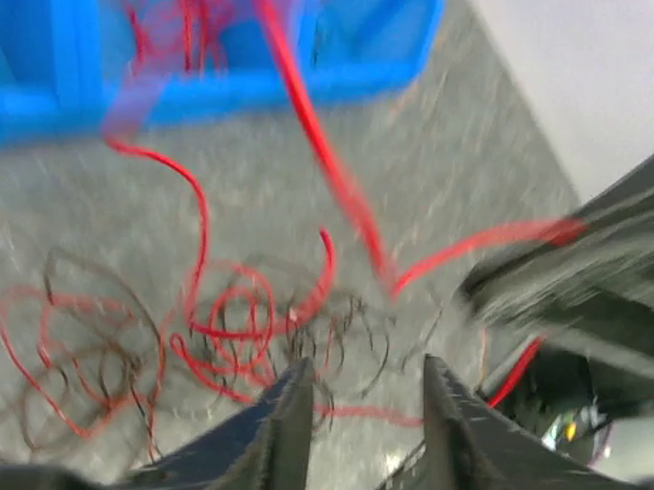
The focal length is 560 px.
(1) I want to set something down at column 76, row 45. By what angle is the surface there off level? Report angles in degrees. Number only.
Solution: 61
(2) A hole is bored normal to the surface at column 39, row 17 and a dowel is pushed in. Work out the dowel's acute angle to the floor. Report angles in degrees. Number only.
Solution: 1
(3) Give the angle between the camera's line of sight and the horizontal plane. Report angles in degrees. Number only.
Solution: 52
